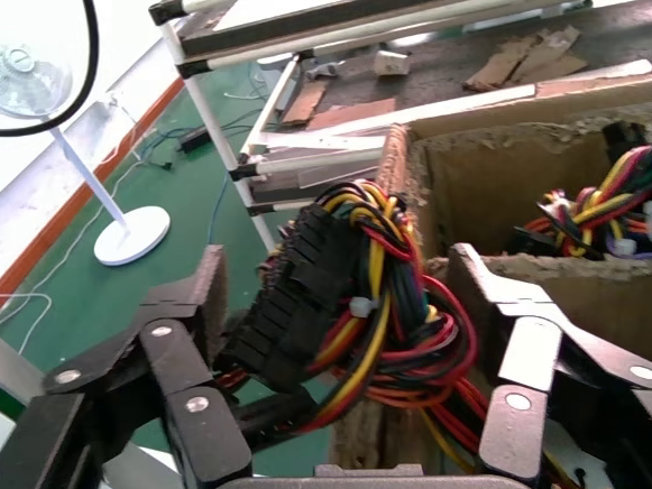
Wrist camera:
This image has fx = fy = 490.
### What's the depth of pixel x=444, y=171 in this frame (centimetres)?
24.7 centimetres from the camera.

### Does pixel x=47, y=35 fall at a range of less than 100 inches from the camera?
Yes.

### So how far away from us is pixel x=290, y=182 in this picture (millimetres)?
It's about 1159 millimetres away.

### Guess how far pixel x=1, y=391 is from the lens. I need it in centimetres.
That's 51.9 centimetres.

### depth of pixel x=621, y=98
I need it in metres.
Pixel x=621, y=98 sits about 0.211 metres away.

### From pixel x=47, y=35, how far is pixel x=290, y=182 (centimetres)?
Somewhere around 109.7 centimetres.

